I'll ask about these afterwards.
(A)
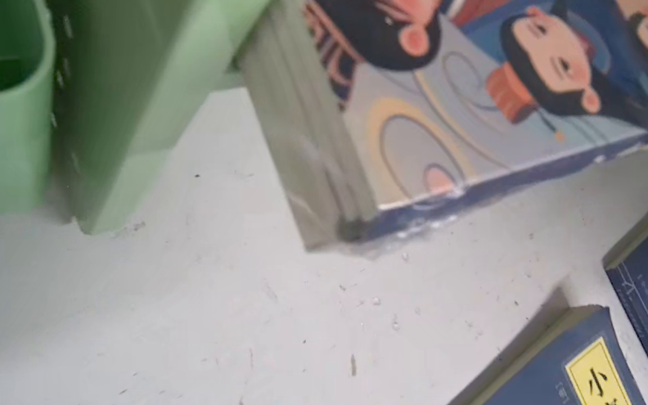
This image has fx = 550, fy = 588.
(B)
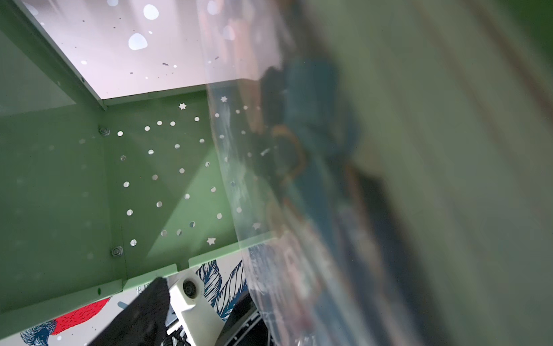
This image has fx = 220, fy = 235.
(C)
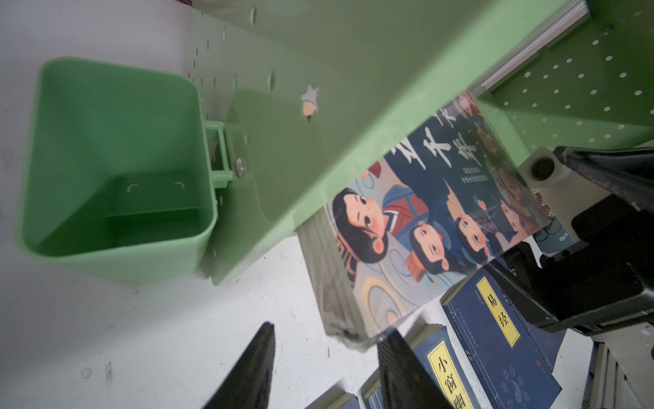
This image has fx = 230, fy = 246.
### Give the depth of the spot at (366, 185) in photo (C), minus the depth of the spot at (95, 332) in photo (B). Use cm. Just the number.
-43

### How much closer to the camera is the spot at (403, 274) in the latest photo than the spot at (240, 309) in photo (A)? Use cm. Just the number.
14

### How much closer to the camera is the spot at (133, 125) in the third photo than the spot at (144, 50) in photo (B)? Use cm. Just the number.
24

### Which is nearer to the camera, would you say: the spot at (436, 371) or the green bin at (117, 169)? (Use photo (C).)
green bin at (117, 169)

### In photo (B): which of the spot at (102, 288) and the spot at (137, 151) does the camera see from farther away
spot at (137, 151)

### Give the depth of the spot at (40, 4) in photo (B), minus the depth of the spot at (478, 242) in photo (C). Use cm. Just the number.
15

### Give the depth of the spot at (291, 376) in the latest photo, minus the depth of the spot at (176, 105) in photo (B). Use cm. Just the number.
-9

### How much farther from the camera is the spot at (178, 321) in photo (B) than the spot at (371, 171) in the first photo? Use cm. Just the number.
17

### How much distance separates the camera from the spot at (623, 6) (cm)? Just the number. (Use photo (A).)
13

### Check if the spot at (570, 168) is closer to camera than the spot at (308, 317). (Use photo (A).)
Yes

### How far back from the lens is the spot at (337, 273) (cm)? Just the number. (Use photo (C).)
8

